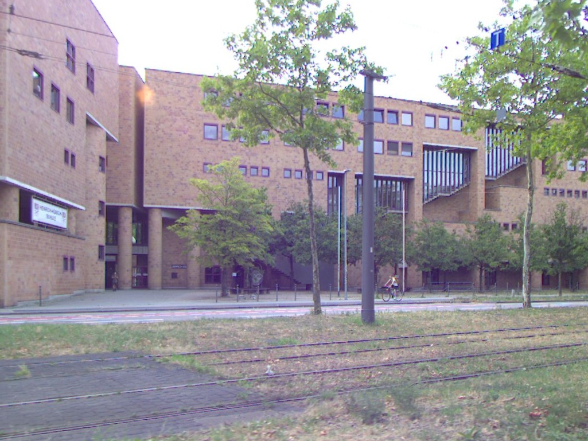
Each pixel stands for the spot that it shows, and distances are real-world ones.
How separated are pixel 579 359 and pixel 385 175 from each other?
59197 mm

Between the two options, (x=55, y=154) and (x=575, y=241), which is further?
(x=575, y=241)

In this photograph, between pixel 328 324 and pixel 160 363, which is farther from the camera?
pixel 328 324

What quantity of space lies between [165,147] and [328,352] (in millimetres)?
47837

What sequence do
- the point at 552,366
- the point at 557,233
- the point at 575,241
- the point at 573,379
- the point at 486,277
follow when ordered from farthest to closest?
the point at 486,277, the point at 575,241, the point at 557,233, the point at 552,366, the point at 573,379

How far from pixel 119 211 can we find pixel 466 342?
153ft

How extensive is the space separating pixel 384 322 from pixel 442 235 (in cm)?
3700

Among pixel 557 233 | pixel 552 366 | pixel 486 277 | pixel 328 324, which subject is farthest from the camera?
pixel 486 277

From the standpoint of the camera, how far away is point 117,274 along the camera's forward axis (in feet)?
175

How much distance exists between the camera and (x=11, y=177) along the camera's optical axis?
95.0 feet

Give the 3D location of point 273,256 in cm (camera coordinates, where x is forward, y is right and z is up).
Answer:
(5617, -208, -351)

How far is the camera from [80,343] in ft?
36.0

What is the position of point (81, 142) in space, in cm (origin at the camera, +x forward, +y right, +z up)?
(3996, -1491, 519)

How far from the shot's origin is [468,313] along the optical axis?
719 inches

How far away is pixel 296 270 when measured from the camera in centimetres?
5702

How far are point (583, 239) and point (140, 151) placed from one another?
4174cm

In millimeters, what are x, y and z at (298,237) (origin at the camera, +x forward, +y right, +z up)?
(47209, 324, -1396)

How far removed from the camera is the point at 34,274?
31392 mm

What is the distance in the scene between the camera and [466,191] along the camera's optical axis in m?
68.4

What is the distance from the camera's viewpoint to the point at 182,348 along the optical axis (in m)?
10.6

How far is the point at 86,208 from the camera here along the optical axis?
42.6 metres

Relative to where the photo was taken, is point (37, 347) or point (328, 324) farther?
point (328, 324)

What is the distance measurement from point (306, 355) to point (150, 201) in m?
46.9
